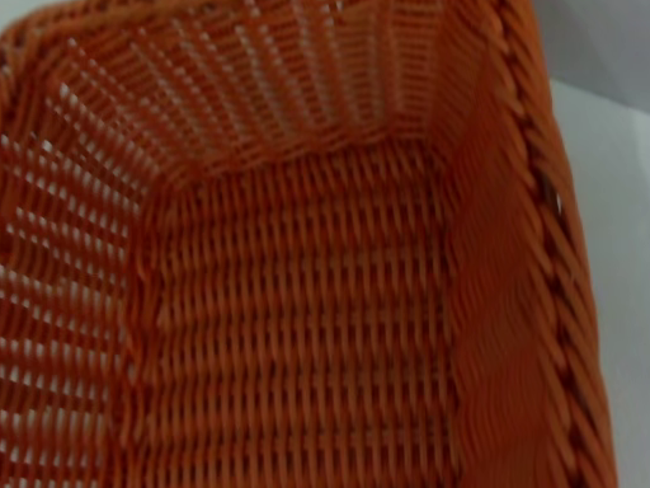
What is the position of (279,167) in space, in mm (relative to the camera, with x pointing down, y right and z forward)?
(-30, -17, 295)

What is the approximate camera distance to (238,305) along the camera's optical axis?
279 millimetres

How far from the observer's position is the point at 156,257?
295 mm

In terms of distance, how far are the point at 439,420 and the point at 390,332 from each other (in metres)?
0.033

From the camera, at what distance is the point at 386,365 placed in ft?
0.835

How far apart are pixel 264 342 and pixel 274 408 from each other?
2.3 cm

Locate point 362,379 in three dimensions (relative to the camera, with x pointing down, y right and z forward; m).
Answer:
(0.045, 0.012, 0.255)

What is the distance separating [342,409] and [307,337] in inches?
1.13

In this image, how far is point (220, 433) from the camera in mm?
262

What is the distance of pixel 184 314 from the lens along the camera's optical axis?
0.934 ft

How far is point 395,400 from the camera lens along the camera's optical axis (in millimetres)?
249

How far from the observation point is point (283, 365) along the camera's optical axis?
26.5cm

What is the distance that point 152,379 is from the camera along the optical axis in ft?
0.909

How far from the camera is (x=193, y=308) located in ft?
0.934

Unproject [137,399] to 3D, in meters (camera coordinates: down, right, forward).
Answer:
(0.056, -0.067, 0.274)
